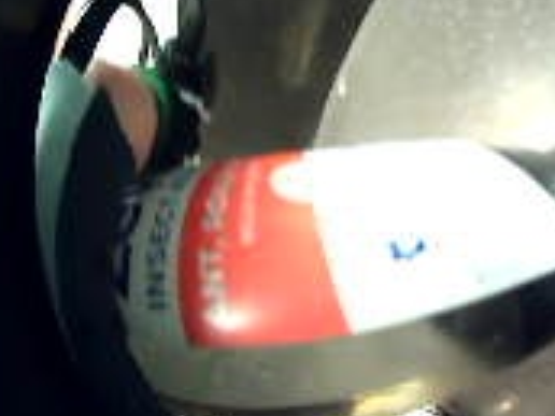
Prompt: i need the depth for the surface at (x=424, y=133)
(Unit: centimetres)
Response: roughly 15.4 cm

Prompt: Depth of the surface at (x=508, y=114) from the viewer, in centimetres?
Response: roughly 8.2 cm

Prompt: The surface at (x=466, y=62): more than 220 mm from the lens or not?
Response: nope

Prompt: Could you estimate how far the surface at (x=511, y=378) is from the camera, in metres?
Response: roughly 0.099 m

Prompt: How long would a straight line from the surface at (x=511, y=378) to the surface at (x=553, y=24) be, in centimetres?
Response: roughly 20.6 cm

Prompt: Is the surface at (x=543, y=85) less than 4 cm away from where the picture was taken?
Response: nope

